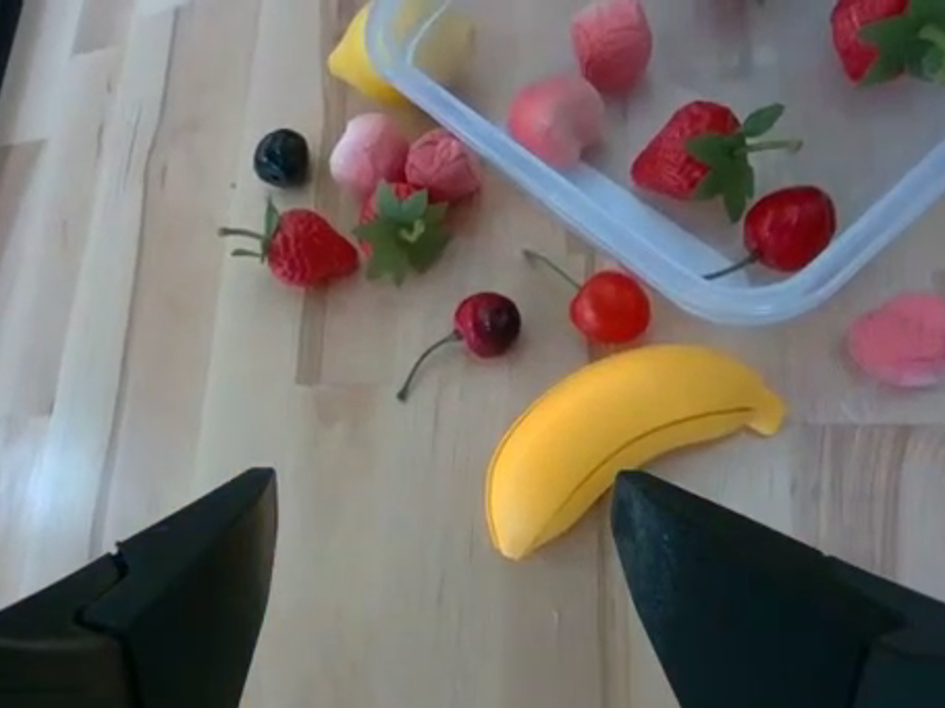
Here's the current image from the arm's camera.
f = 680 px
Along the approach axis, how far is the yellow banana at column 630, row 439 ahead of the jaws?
0.082 meters

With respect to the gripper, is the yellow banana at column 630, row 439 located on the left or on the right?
right

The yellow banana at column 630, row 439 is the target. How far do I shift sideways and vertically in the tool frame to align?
right: 0.061 meters / down: 0.028 meters

